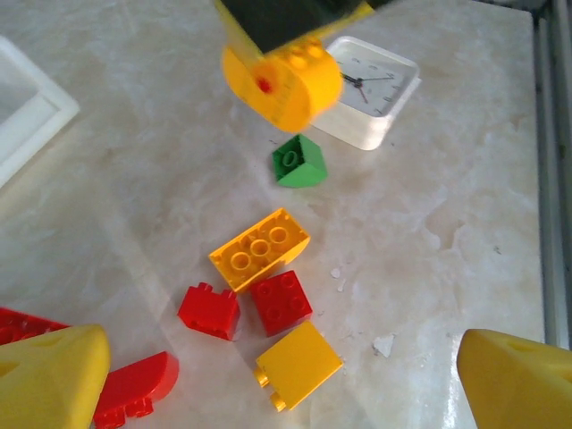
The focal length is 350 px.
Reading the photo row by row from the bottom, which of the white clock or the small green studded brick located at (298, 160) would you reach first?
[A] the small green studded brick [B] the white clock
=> [A]
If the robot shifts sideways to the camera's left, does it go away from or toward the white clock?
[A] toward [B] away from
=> [B]
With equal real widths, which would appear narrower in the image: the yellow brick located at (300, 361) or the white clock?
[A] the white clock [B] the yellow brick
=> [A]
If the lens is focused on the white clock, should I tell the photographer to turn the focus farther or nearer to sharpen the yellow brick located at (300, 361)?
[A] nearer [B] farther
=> [A]
